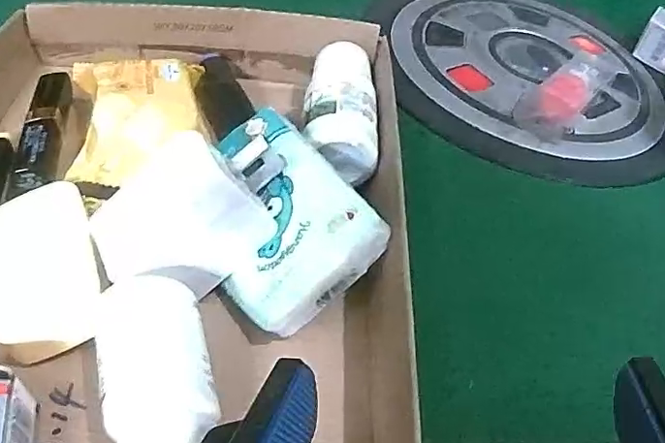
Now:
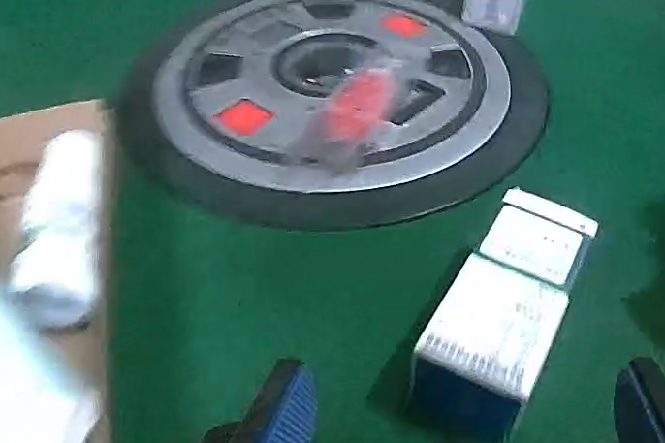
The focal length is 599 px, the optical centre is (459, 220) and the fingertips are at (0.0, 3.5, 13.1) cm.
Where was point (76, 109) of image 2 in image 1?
[353, 25]
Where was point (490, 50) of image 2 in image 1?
[651, 83]
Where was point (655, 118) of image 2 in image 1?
out of view
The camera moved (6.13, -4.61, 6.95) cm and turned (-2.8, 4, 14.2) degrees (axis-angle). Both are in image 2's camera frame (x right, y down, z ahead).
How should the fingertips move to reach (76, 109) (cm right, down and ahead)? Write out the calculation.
In image 1: (353, 25)
Lens distortion: too large to triangulate
Depth ≈ 19.8 cm
Right of the camera ≈ -15.1 cm
Down from the camera ≈ -4.4 cm
Offset = (right, down, depth) - fingertips = (-15.1, -4.4, 19.8) - (0.0, 3.5, 13.1) = (-15.1, -7.9, 6.7) cm
Between the fingers? no
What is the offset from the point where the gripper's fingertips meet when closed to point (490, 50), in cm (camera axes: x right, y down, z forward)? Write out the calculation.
In image 1: (651, 83)
Lens distortion: too large to triangulate
Depth ≈ 33.7 cm
Right of the camera ≈ 1.8 cm
Down from the camera ≈ -9.8 cm
Offset = (right, down, depth) - fingertips = (1.8, -9.8, 33.7) - (0.0, 3.5, 13.1) = (1.8, -13.3, 20.6) cm
Between the fingers? no
